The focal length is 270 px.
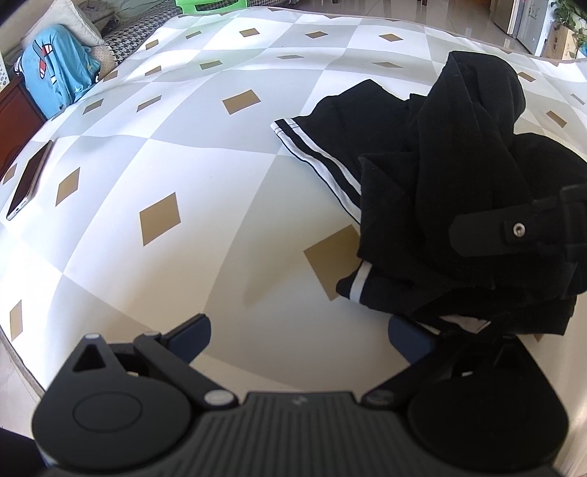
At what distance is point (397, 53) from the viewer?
389 millimetres

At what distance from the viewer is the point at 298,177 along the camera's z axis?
0.758 ft

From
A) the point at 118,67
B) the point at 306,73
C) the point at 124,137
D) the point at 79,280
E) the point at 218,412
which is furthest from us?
the point at 118,67

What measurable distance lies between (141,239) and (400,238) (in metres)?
0.21

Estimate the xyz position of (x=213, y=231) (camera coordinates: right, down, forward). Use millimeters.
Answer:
(-70, -18, 215)

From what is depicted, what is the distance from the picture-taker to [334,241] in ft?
0.65

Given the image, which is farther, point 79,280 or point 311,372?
point 79,280

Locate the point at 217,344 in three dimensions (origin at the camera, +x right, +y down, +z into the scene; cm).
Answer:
(-5.6, 6.2, 17.4)

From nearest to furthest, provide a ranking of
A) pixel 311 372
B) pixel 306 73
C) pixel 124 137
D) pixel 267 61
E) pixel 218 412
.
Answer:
pixel 218 412 < pixel 311 372 < pixel 124 137 < pixel 306 73 < pixel 267 61

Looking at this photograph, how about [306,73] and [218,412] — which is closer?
[218,412]

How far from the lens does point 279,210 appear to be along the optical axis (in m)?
0.22

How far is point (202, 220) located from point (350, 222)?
4.79 inches

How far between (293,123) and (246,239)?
0.441 feet

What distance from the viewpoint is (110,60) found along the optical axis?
0.48 meters

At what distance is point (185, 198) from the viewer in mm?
235

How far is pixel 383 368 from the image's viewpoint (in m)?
0.15

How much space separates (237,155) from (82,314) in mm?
216

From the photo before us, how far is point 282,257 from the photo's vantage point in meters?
0.20

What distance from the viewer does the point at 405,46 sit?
406 mm

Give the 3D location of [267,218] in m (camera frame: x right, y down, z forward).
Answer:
(-0.025, -0.027, 0.214)

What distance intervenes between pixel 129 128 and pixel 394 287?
37.0 cm

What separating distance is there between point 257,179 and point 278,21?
62.0 cm

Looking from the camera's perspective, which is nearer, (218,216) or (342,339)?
(342,339)
